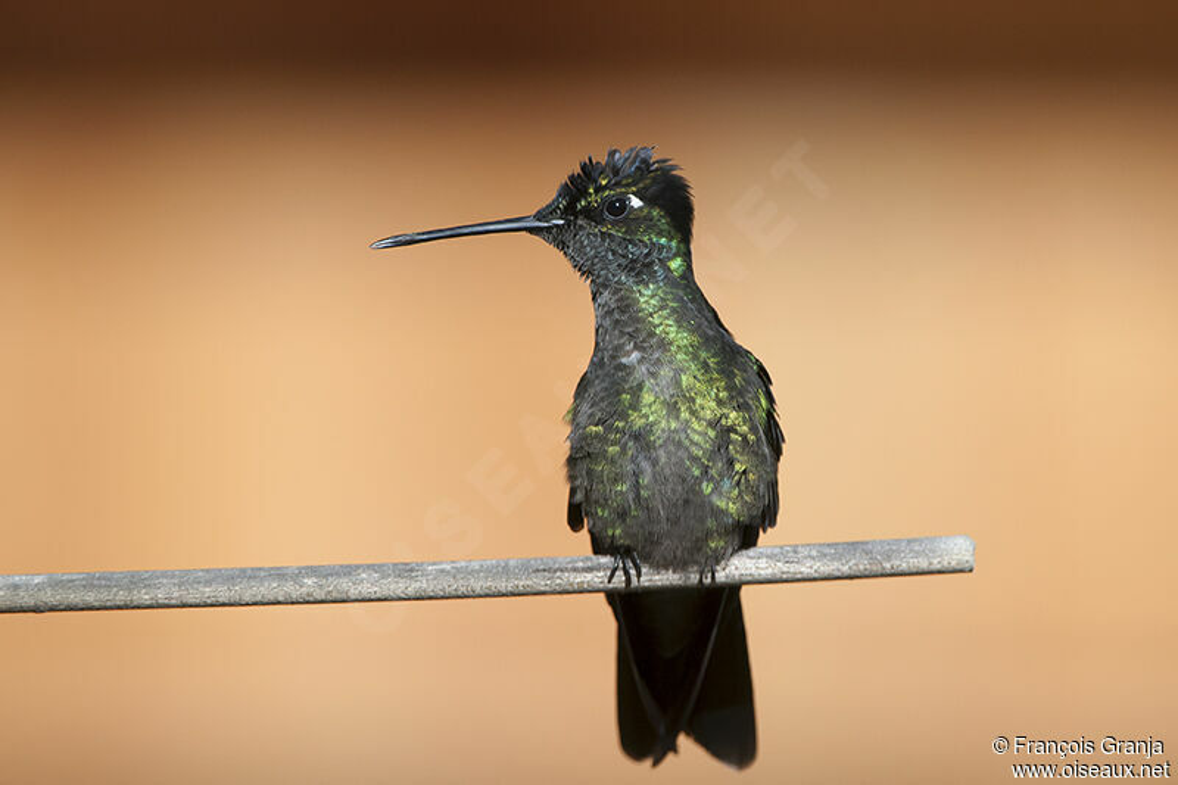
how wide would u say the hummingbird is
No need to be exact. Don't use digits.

Three centimetres.

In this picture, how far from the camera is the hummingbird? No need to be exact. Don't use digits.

Twenty centimetres.

